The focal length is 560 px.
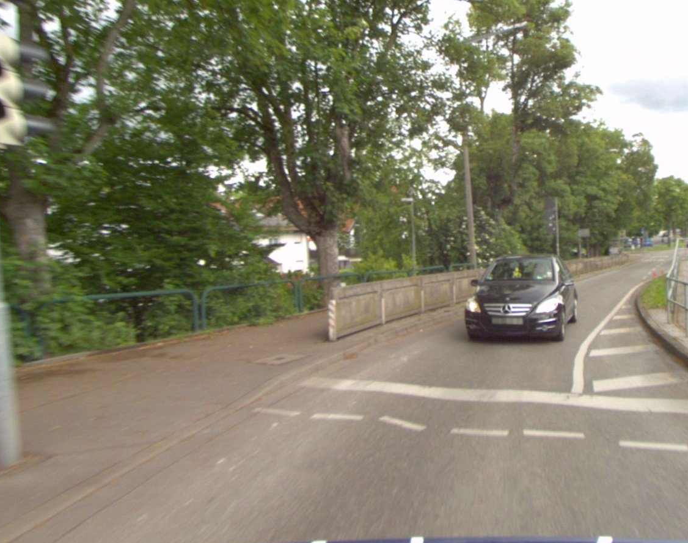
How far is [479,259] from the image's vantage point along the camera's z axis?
1042 inches

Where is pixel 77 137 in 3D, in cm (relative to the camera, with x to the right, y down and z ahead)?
(-354, -184, 810)

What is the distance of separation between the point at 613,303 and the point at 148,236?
12830 millimetres

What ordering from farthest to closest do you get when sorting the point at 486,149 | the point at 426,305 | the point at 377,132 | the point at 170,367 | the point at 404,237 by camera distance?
the point at 404,237
the point at 486,149
the point at 377,132
the point at 426,305
the point at 170,367

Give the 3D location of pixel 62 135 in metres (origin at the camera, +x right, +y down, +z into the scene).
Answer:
(-3.71, -1.84, 8.09)

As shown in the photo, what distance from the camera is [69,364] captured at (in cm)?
865

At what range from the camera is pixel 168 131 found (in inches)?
432

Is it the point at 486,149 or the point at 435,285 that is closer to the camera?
the point at 435,285

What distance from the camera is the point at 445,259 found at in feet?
91.8

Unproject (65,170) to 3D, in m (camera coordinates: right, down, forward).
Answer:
(-3.80, -1.42, 8.37)

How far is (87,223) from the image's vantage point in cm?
1105

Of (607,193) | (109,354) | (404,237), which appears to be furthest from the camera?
(607,193)

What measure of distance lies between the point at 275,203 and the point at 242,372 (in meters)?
10.6

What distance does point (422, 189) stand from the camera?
27288 mm

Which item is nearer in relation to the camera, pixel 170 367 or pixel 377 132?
pixel 170 367

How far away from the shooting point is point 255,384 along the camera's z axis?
7315 millimetres

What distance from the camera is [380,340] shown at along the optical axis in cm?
1032

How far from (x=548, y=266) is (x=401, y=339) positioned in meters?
3.72

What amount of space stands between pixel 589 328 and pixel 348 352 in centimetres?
571

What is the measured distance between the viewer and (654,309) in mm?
12894

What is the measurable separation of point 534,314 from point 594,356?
1.70 meters

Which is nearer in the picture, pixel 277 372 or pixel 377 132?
pixel 277 372

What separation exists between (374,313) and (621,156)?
1737 inches
